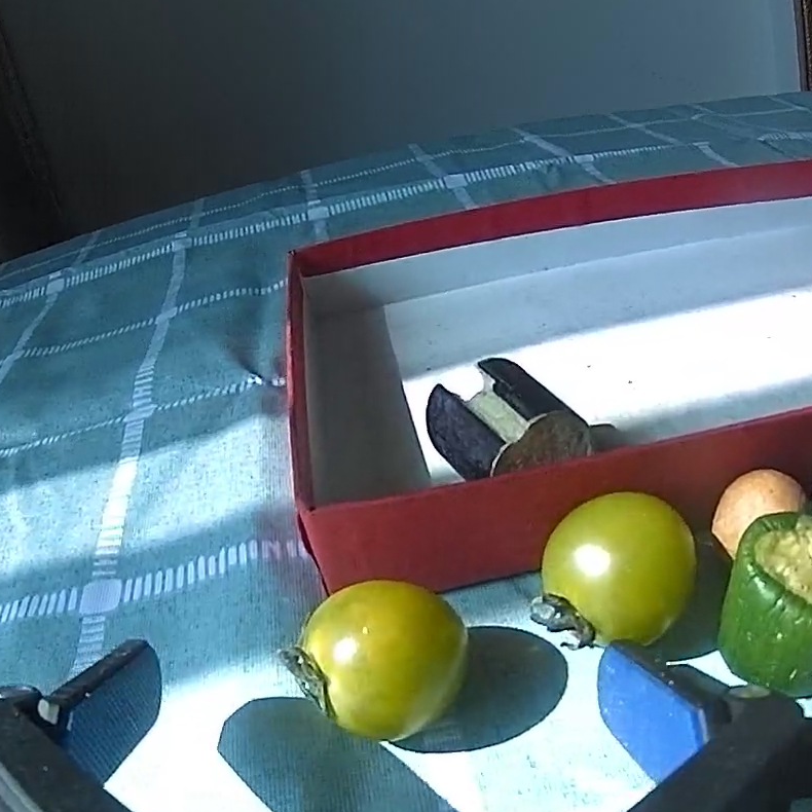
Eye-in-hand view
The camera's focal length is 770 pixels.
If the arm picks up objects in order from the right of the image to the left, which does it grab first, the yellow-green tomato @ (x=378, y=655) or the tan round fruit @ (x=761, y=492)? the tan round fruit
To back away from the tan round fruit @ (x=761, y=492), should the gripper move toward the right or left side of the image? left
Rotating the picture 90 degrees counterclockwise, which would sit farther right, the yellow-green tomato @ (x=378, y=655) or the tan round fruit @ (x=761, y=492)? the yellow-green tomato
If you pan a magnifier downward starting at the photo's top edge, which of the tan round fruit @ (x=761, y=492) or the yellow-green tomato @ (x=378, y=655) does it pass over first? the tan round fruit
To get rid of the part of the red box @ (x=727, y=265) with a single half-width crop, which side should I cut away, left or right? right
